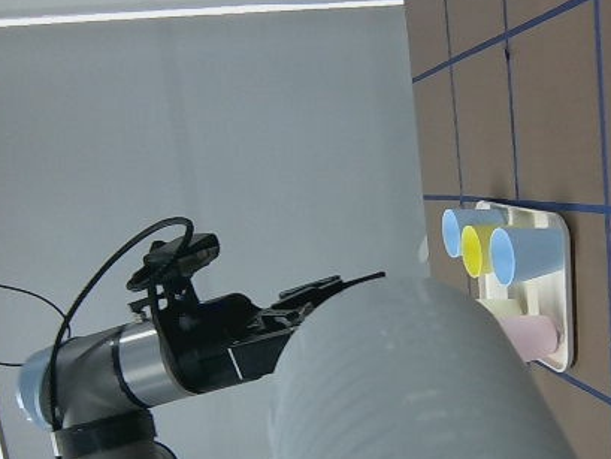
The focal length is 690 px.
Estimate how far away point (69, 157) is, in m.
2.193
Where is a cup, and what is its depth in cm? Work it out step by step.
Location: (523, 254)
Edges: (489, 256), (563, 256)
Size in the image = 563 − 489 = 74 px
True size ≈ 9.9 cm
Distance from the camera = focal length × true size / size in the image = 690 × 9.9 / 74 = 92.3 cm
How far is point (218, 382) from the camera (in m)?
0.518
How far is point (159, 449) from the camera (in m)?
0.573
